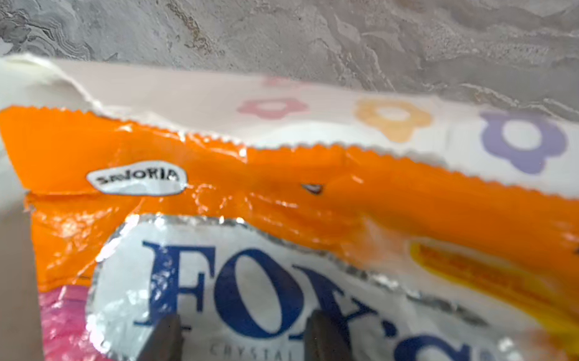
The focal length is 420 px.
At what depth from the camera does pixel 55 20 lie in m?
0.40

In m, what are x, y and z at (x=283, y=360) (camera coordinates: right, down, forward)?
(-0.002, 0.035, 0.099)

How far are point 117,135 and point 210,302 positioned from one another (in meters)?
0.04

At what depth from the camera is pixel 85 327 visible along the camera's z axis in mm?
99

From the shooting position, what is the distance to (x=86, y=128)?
3.28 inches

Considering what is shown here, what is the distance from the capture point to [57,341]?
3.94 inches

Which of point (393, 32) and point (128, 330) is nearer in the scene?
point (128, 330)

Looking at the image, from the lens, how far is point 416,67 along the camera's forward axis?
0.34 meters

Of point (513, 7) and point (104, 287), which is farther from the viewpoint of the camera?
point (513, 7)

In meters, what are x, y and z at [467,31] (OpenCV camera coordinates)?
(0.144, -0.115, 0.340)

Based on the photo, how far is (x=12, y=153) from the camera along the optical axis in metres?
0.09

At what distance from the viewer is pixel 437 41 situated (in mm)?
342

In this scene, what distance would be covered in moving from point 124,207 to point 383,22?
1.021ft

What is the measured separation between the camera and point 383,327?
94 millimetres

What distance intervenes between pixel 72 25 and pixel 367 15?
295mm

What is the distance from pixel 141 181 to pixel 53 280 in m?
0.03

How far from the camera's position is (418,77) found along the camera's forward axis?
33.9 cm

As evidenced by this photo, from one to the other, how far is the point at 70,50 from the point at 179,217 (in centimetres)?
37.6

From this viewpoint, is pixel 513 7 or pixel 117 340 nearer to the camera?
pixel 117 340

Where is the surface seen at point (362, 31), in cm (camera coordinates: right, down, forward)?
(6.1, -12.1, 35.2)
